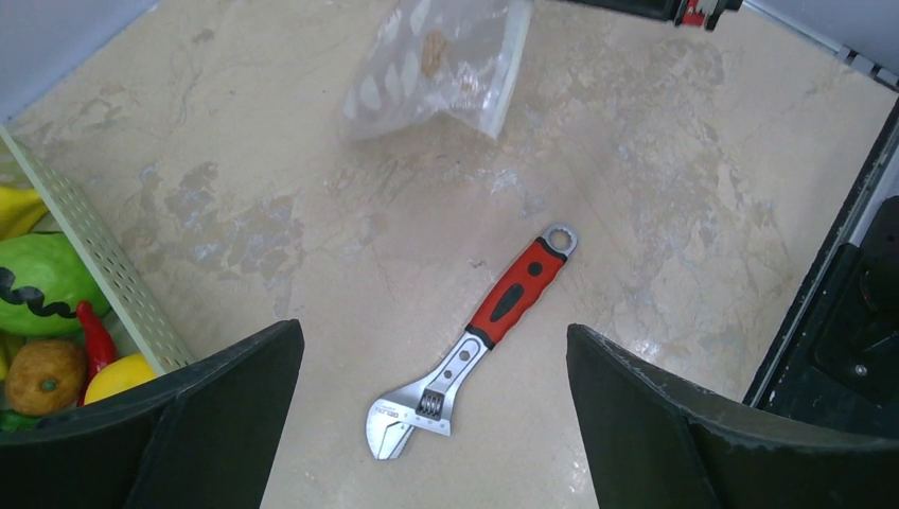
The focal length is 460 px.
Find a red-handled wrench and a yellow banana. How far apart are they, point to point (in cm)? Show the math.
Red-handled wrench: at (413, 407), depth ≈ 36.6 cm
Yellow banana: at (23, 209), depth ≈ 37.7 cm
Offset across the image ≈ 36.3 cm
Depth offset = 37.7 - 36.6 = 1.1 cm
Straight-line distance = √(offset across the image² + depth offset²) = √(36.3² + 1.1²) = 36.3 cm
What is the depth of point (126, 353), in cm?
38.0
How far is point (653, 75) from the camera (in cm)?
48.4
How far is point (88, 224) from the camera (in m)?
0.376
